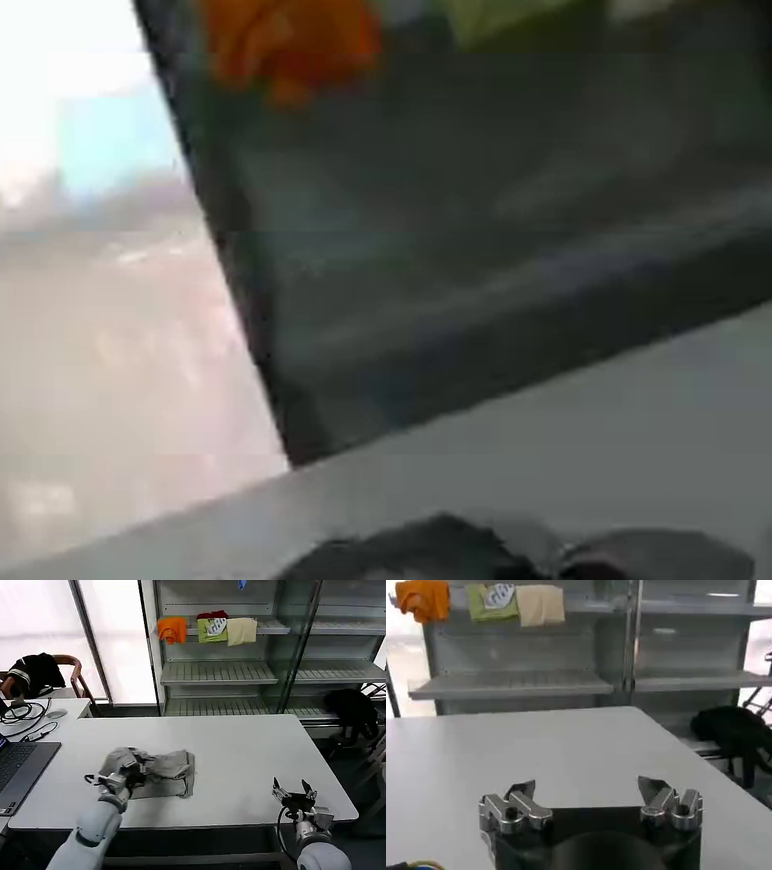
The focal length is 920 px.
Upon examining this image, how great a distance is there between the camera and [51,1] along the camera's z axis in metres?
1.592

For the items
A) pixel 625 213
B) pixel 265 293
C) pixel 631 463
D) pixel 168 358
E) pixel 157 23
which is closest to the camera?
pixel 631 463

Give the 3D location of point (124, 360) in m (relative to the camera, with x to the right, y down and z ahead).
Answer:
(-0.461, 0.130, 1.704)

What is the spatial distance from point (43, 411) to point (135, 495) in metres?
0.222

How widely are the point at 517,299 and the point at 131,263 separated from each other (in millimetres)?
811

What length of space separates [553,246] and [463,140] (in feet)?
1.054

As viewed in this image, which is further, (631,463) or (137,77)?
(137,77)

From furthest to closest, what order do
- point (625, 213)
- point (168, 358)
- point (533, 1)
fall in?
point (168, 358), point (625, 213), point (533, 1)

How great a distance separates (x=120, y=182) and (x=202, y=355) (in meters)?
0.329

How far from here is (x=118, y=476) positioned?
1.741 metres

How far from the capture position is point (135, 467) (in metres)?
1.741

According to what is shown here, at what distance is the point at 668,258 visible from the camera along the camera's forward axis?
3.772 feet

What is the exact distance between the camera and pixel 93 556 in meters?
0.547

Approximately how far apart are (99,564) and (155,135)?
47.19 inches

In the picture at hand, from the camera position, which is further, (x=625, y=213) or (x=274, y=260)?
(x=274, y=260)

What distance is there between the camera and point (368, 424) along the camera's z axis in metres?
1.517

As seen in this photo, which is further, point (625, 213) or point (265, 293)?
point (265, 293)

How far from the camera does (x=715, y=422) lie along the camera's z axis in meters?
0.471

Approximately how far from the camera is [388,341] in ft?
3.662

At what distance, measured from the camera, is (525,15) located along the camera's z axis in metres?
1.072

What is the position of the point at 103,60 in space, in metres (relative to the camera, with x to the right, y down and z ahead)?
(-0.457, -0.376, 1.612)

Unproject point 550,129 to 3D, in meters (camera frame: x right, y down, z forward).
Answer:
(0.271, -0.260, 1.499)

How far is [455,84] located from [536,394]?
969mm
